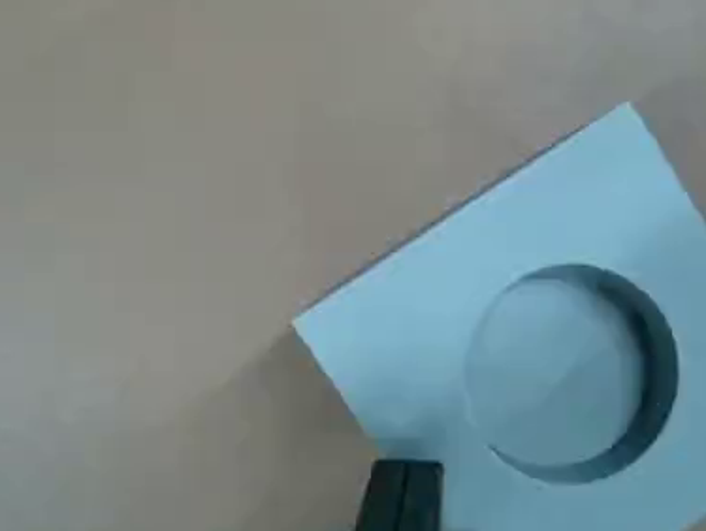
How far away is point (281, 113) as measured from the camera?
0.238 meters

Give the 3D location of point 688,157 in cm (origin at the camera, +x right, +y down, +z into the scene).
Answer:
(11.3, -3.7, 23.4)

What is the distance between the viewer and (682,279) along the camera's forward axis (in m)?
0.157

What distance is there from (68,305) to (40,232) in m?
0.024

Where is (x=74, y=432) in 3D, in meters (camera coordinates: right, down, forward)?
(-0.087, 0.053, 0.243)

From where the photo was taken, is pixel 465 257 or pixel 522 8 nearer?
pixel 465 257

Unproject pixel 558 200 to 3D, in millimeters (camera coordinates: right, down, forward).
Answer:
(45, -14, 157)

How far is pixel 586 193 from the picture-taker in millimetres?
157

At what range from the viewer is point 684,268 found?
0.157 meters

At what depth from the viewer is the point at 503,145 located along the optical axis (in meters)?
0.236

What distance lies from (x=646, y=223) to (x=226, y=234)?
134 millimetres

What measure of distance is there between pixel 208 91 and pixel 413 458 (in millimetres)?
138

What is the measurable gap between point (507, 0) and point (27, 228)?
16.9 cm

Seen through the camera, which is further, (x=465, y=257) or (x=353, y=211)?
(x=353, y=211)

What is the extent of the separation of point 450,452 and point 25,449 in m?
0.151

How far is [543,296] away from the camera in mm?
173

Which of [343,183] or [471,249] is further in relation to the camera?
[343,183]

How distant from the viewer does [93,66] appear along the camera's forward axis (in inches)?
9.43

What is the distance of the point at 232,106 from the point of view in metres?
0.239

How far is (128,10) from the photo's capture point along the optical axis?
0.239 metres

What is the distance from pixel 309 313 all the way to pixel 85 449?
12.3 cm
